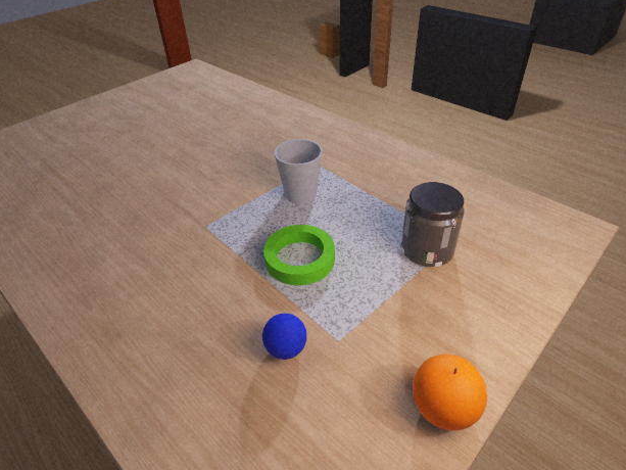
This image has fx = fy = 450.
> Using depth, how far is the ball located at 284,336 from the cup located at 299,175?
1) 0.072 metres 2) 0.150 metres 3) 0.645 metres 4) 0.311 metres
4
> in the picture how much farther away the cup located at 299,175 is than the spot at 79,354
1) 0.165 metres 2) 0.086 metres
1
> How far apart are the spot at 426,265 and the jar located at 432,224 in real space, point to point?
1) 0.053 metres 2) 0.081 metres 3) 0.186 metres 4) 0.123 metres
2
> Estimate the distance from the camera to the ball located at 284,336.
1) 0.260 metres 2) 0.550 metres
2
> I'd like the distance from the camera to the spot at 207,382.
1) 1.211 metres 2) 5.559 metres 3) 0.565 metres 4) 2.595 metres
3
